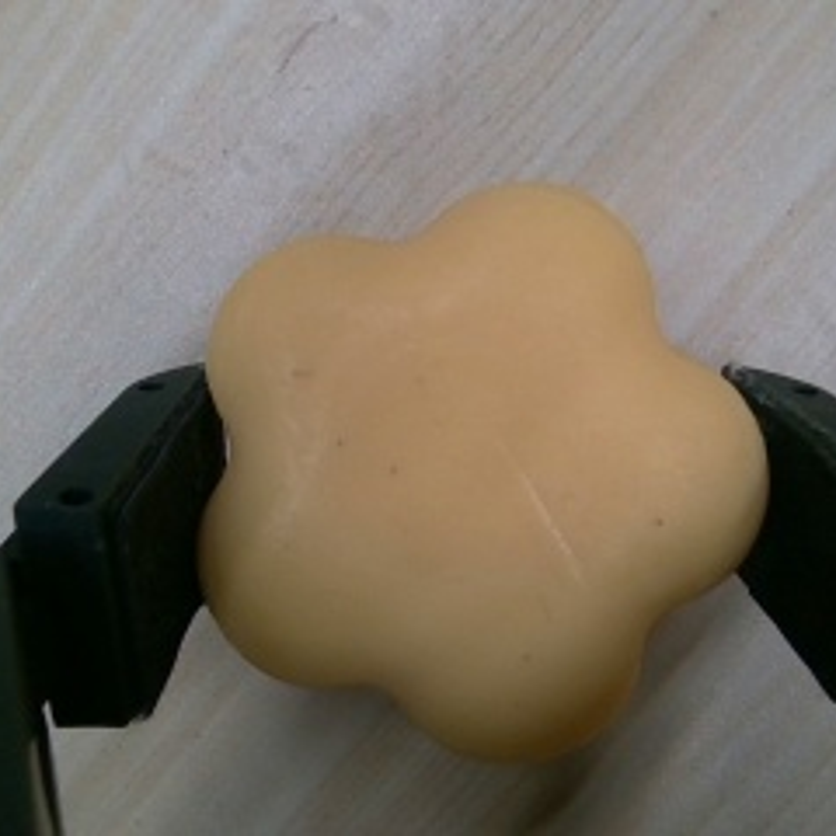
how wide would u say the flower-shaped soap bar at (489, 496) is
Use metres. 0.055
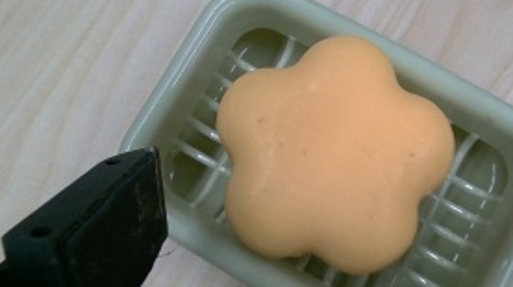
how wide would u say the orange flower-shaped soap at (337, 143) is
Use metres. 0.062
